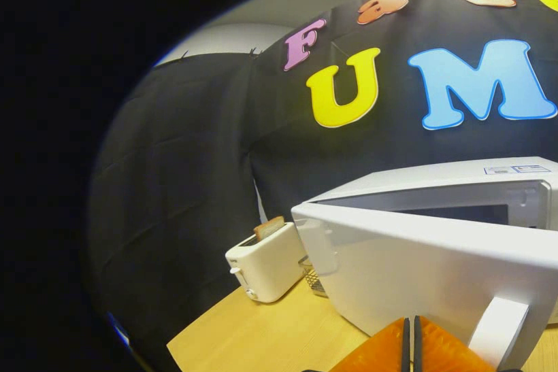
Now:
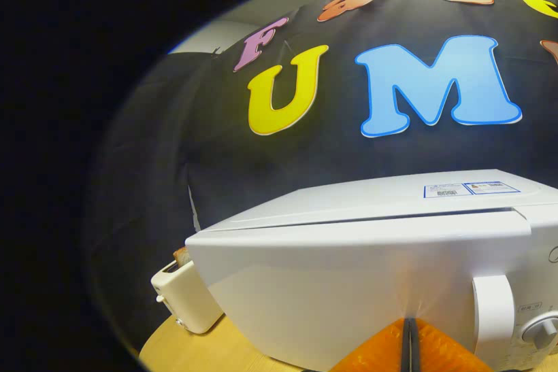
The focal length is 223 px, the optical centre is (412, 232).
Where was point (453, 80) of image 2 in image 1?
[497, 81]
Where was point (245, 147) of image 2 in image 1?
[312, 139]
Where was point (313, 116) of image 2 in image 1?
[376, 111]
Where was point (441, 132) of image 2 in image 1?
[492, 126]
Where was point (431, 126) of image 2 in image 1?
[483, 121]
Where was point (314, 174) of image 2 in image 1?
[381, 162]
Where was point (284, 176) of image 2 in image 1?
[352, 164]
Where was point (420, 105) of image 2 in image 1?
[471, 103]
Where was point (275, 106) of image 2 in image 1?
[339, 102]
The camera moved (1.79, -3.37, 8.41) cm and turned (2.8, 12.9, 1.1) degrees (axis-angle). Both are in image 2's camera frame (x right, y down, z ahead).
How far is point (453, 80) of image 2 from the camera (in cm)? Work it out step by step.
In image 1: (497, 81)
Lens distortion: too large to triangulate
Depth ≈ 36.8 cm
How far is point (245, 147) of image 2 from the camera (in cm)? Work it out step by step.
In image 1: (312, 139)
Lens distortion: too large to triangulate
Depth ≈ 49.8 cm
